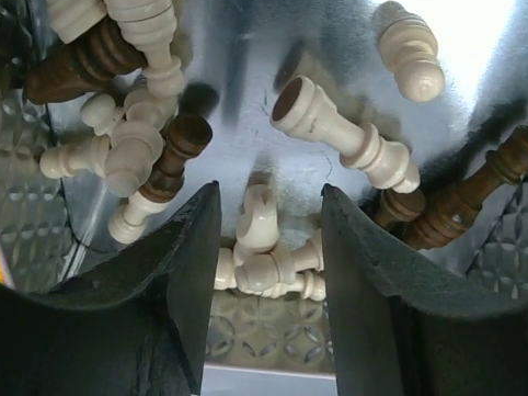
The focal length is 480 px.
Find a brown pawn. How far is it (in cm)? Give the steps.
Position in the image: (78, 69)
Edge pixels: (65, 45), (94, 90)
Span in the image = √((94 − 65)² + (90 − 45)²) = 54 px
True span ≈ 1.4 cm
Distance from the camera = focal length × true span ÷ span in the image = 480 × 1.4 ÷ 54 = 12.4 cm
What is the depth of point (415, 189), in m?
0.168
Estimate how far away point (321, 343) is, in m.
0.184
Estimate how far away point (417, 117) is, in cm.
15.9
